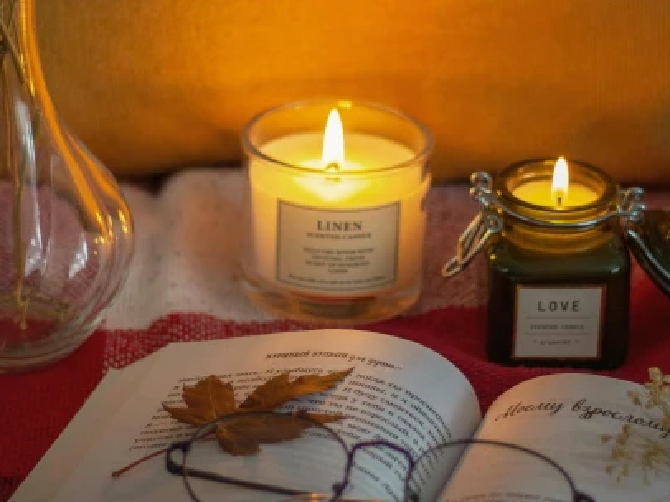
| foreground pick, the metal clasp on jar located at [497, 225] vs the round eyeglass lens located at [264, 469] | round eyeglass lens |
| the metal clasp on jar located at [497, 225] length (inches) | 2.8 |
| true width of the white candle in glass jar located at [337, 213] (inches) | 2.9 |
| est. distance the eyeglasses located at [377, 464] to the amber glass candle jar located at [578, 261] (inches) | 5.4 |
